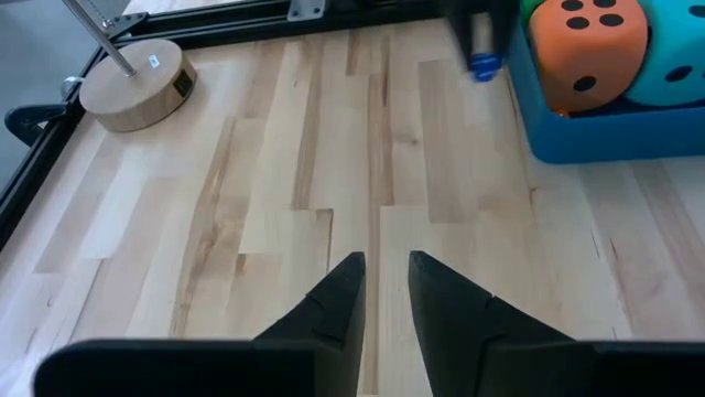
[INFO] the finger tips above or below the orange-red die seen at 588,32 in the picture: below
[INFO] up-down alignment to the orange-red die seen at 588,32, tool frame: 87 mm up
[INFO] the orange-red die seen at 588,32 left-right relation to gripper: right
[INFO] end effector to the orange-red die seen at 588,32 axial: 224 mm
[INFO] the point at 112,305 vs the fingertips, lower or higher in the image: lower
